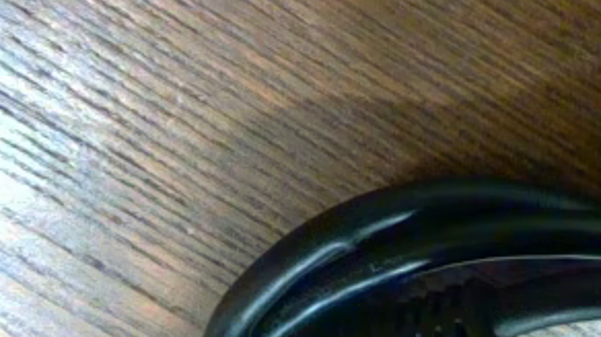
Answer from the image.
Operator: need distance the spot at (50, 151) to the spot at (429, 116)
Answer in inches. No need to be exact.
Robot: 2 in
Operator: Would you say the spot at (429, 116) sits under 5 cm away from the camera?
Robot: no
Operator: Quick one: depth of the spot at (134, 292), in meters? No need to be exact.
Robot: 0.11 m
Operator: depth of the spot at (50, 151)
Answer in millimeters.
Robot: 110 mm
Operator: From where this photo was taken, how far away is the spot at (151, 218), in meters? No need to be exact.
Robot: 0.11 m
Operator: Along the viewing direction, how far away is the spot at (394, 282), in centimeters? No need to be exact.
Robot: 9 cm
